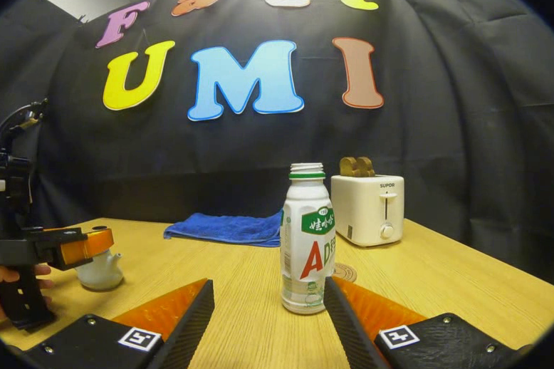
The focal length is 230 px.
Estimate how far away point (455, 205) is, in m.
0.56
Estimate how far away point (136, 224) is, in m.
0.65
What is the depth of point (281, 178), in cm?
63.9
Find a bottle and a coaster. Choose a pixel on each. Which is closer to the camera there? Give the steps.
Bottle: at (309, 219), depth ≈ 22.7 cm
Coaster: at (343, 272), depth ≈ 33.3 cm
Depths: 22.7 < 33.3
Answer: bottle
